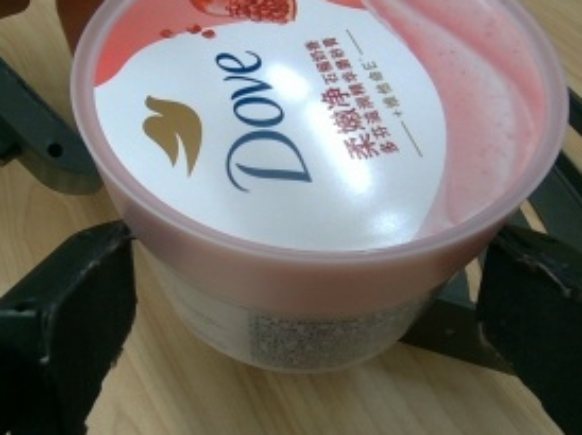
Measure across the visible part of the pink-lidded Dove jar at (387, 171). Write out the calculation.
Real size ≈ 6.8 cm
Edge pixels: (100, 171), (546, 171)
Apparent size = 546 − 100 = 446 px
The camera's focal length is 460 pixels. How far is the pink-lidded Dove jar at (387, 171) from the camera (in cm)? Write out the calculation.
Distance = focal length × real size / apparent size = 460 × 6.8 / 446 = 7.0 cm
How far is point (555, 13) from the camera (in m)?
0.349
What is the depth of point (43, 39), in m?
0.306
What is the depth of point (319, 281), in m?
0.065
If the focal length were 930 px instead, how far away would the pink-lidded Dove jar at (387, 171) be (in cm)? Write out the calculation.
Distance = focal length × real size / apparent size = 930 × 6.8 / 446 = 14.2 cm
